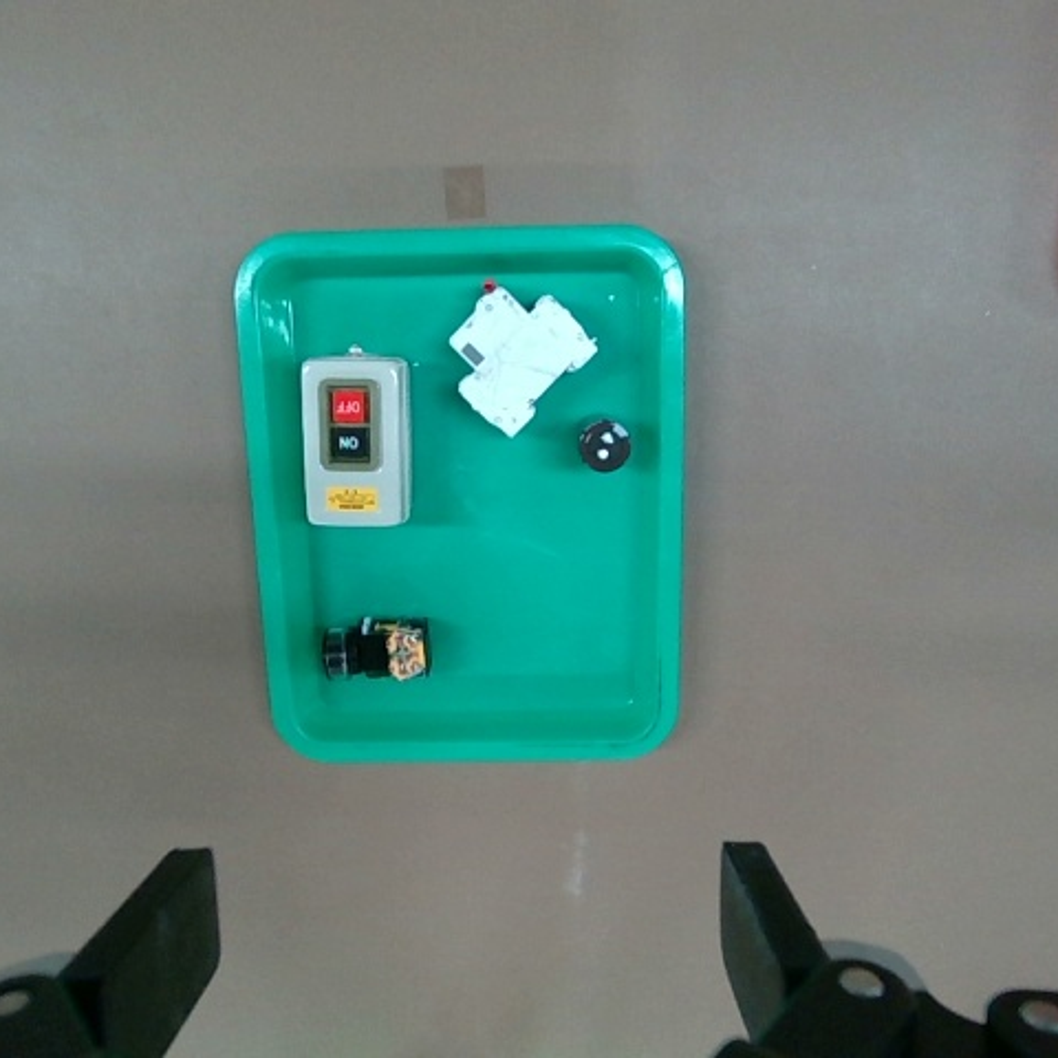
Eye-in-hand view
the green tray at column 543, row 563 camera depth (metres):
0.560
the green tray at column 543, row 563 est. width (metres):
0.261
